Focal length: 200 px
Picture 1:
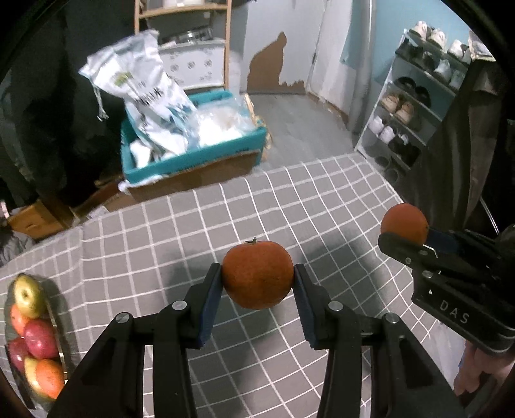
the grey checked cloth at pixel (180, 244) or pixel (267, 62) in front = the grey checked cloth at pixel (180, 244)
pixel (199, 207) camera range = 28.2 cm
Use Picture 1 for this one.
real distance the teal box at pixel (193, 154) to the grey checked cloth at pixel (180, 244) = 21.8 cm
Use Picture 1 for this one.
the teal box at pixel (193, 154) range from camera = 39.1 cm
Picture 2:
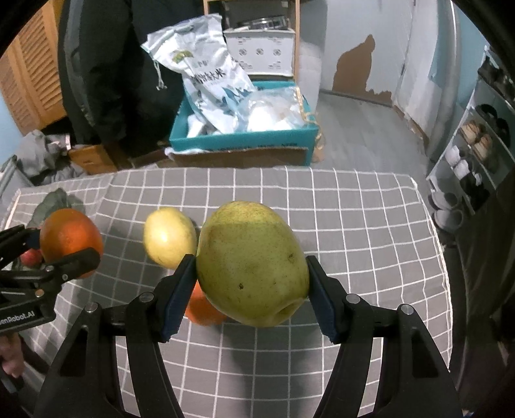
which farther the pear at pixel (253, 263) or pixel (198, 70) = pixel (198, 70)
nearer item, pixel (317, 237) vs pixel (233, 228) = pixel (233, 228)
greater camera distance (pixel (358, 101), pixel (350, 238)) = pixel (358, 101)
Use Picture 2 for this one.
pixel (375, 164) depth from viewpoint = 88.2 cm
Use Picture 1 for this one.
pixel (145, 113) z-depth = 35.3 cm
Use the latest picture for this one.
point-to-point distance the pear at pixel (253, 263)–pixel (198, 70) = 48.9 cm
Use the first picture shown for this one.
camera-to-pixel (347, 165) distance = 37.3 cm
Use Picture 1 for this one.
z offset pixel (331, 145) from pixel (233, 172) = 59.8 cm
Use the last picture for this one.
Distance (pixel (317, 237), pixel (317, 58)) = 93.0 cm
